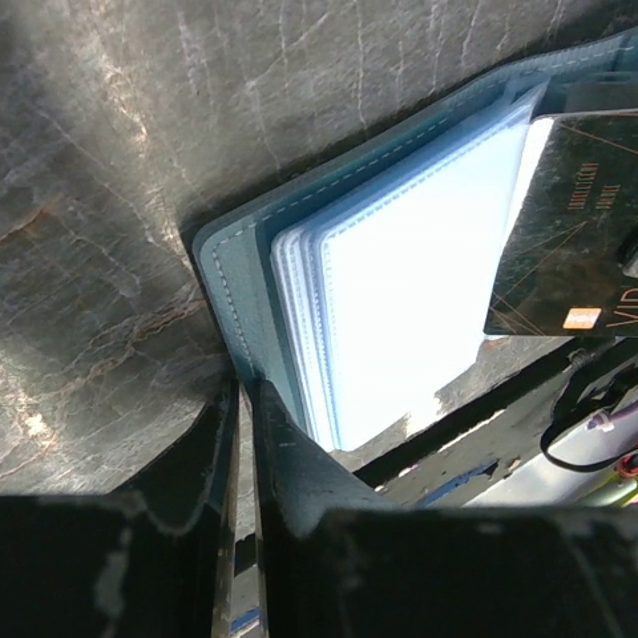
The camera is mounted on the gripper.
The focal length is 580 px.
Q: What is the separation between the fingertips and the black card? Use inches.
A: 4.2 inches
